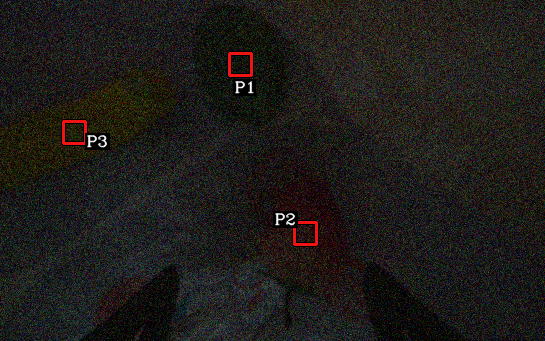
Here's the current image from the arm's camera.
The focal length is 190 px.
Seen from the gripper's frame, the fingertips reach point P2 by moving 2 cm right, 0 cm up and 2 cm forward.
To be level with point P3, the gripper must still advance 6 cm.
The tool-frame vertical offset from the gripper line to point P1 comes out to 9 cm up.
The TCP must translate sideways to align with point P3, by 12 cm left.
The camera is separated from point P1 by 11 cm.
